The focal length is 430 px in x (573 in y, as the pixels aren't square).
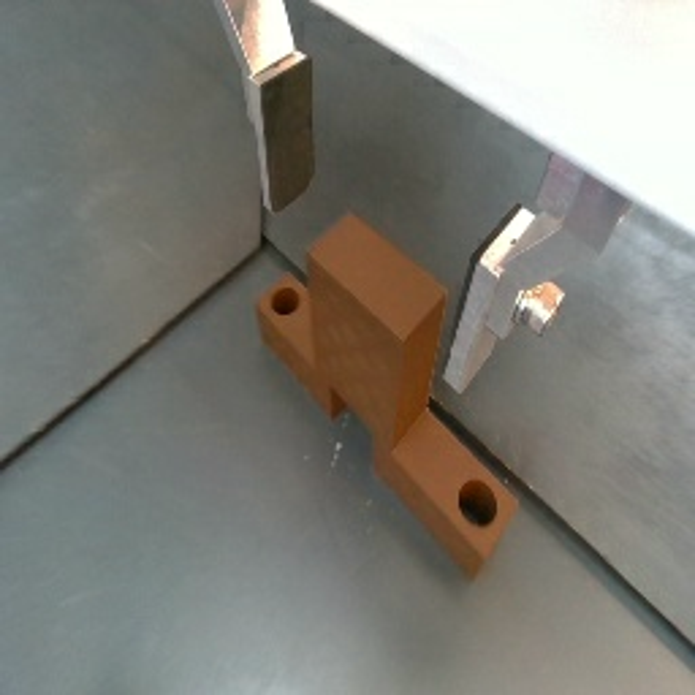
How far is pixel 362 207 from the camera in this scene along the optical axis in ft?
0.976

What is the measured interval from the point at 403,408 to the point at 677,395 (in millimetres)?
133

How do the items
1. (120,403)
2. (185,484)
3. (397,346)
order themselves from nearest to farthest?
(397,346)
(185,484)
(120,403)

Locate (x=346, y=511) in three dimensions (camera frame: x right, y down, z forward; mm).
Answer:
(4, 69, 243)

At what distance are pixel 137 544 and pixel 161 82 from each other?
9.18 inches

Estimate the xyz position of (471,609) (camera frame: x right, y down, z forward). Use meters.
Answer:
(0.067, 0.100, 0.216)

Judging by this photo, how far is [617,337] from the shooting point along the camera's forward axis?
0.218 meters

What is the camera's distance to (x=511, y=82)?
0.220 feet

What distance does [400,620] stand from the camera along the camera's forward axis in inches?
8.45

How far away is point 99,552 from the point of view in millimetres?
233

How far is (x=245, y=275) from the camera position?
33.6cm

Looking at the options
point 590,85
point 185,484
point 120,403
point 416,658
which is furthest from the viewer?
point 120,403

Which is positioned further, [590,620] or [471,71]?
[590,620]

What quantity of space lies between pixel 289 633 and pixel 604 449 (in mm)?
176

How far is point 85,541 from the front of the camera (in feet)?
0.774

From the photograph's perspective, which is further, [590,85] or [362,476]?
[362,476]

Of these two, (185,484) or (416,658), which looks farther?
(185,484)

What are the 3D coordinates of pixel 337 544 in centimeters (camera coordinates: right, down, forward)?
(-0.1, 8.0, 23.4)

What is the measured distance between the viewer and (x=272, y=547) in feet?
0.767

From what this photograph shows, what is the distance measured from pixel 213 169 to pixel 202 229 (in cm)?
3.5

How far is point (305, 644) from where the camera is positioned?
21.0 centimetres

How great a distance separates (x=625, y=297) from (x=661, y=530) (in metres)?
0.088

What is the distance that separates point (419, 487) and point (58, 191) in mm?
259
